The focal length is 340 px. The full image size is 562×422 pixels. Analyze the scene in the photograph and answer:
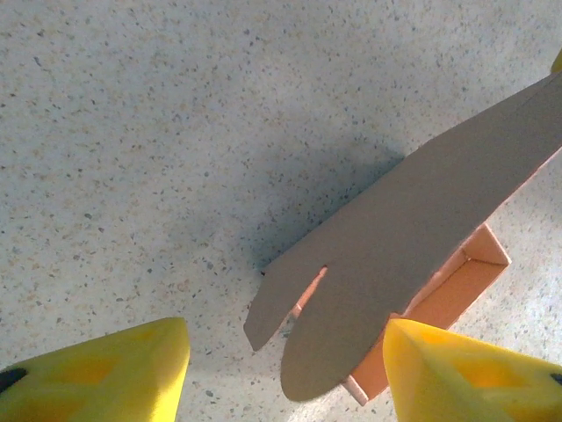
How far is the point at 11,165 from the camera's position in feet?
0.684

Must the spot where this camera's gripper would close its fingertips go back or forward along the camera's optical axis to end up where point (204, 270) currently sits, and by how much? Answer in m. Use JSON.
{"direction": "forward", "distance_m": 0.140}

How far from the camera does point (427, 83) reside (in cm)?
28.8

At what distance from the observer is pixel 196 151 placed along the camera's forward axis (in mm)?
237

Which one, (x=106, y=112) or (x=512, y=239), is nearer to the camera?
(x=106, y=112)

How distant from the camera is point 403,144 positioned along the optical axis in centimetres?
27.8

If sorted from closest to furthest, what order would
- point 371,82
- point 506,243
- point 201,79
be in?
point 201,79, point 371,82, point 506,243

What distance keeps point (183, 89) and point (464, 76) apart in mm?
239

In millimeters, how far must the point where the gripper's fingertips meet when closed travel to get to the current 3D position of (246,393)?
171

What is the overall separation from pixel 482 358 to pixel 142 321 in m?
0.206

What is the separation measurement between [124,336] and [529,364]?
85 millimetres

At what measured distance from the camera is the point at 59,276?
21.1 centimetres

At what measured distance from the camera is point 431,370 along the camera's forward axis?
0.066 metres

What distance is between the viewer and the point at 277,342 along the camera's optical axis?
0.243 m

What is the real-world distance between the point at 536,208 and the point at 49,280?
1.282 ft

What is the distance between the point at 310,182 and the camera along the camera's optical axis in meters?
0.256

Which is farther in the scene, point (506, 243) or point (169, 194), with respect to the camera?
point (506, 243)

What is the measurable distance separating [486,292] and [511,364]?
0.262m

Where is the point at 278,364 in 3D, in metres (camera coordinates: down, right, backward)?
(0.109, -0.002, -0.241)

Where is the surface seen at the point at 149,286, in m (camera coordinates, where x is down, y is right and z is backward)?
(0.050, -0.086, -0.224)

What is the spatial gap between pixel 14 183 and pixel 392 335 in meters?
0.233

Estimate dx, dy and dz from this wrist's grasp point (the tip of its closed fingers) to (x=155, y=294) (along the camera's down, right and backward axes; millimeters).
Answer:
(21, -84, -132)

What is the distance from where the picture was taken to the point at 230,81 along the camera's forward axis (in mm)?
246

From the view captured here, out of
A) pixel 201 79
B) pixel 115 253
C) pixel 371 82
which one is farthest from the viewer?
pixel 371 82

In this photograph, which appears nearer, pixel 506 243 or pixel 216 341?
pixel 216 341

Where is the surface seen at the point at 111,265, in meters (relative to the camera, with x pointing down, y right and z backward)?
(0.036, -0.109, -0.219)

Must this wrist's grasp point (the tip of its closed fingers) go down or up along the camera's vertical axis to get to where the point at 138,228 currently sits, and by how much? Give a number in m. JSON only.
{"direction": "up", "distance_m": 0.023}
